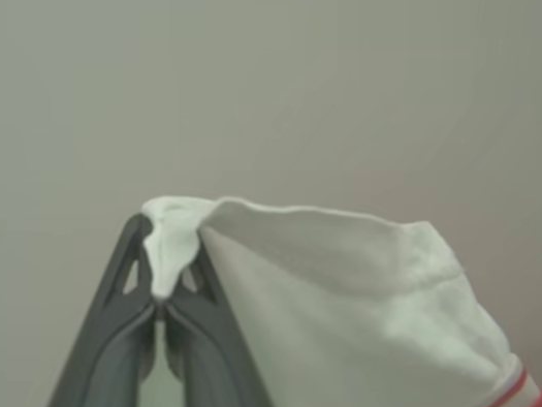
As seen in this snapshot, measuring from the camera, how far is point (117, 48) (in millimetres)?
298

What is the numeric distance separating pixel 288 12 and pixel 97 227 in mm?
196

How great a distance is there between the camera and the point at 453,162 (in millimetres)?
432

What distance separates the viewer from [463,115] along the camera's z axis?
0.430 metres

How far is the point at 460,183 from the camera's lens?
0.436m

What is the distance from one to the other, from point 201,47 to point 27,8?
0.113 metres

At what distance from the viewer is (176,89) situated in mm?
325

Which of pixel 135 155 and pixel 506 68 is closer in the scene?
pixel 135 155

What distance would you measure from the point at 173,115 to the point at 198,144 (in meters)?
0.026

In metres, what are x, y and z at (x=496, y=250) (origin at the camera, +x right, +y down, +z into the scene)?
(0.176, 0.037, 0.460)

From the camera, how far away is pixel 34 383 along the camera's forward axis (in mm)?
302

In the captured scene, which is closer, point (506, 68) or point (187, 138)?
point (187, 138)

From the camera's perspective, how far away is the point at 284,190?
1.191 ft

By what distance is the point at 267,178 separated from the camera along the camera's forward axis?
0.357 metres

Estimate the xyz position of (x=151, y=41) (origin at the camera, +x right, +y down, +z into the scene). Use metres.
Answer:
(-0.074, -0.102, 0.309)

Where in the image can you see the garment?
(387, 336)

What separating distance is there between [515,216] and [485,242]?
1.29 inches

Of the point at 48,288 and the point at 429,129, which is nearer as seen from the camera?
the point at 48,288
